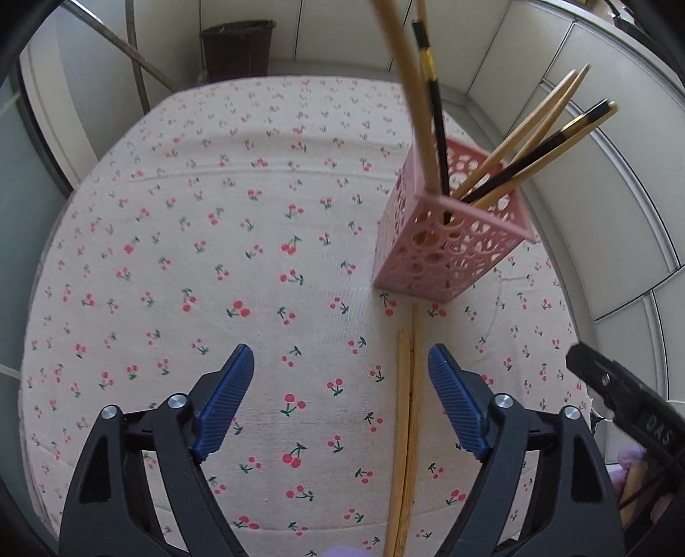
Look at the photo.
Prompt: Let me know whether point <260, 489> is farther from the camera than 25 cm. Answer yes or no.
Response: no

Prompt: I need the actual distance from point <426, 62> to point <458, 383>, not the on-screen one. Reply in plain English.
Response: Around 16.6 cm.

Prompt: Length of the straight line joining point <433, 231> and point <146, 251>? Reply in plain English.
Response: Around 22.5 cm, point to point.

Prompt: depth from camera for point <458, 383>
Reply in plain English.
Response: Point <458, 383> sits about 8.3 cm away.

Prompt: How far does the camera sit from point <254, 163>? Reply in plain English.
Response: The depth is 24.3 cm.

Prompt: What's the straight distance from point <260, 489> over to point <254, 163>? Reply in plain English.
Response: It's about 28.5 cm.

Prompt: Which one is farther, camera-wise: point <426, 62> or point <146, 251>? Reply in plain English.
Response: Point <146, 251> is further away.

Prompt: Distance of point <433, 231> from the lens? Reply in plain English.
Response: 13.8 cm or so.

